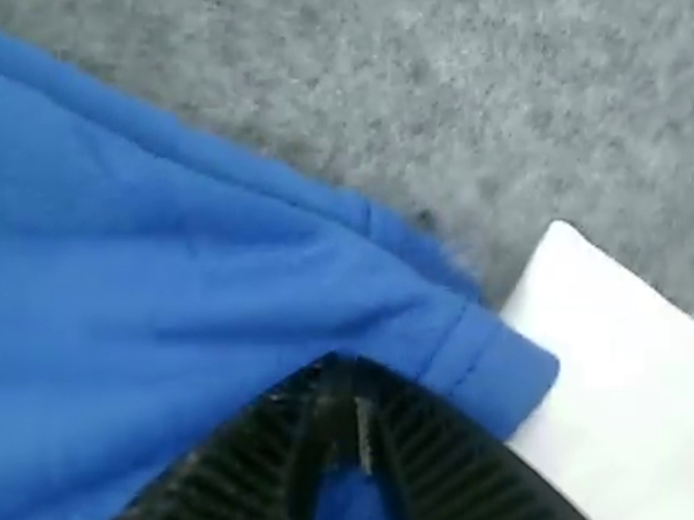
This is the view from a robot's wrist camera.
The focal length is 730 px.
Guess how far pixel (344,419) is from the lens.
124 millimeters
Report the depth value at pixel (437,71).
131 millimeters
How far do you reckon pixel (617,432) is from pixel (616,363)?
13 millimeters
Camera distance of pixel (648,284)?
140 millimeters
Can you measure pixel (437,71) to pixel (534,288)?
43 millimeters
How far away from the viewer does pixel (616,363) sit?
129 millimeters
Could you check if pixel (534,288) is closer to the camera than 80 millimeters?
no
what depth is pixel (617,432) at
131 millimeters
